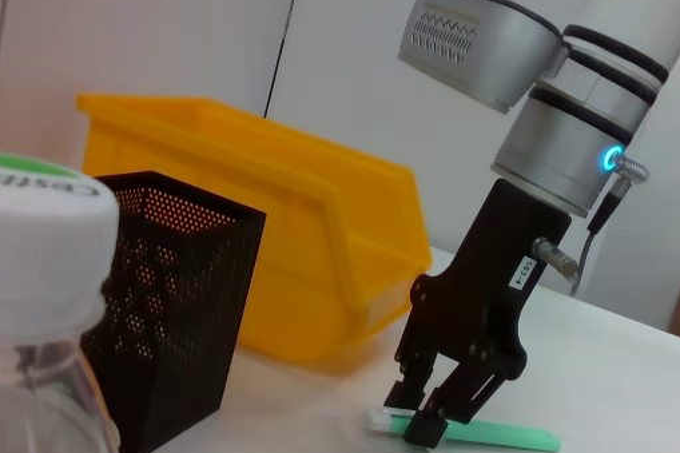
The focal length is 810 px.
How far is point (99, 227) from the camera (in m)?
0.117
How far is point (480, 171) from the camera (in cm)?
86.4
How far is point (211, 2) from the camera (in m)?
0.742
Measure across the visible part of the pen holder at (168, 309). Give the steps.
True span ~ 13.1 cm
Opposite edges: (154, 449), (184, 183)
Apparent span = sqrt((184 - 154)**2 + (449 - 183)**2) = 268 px
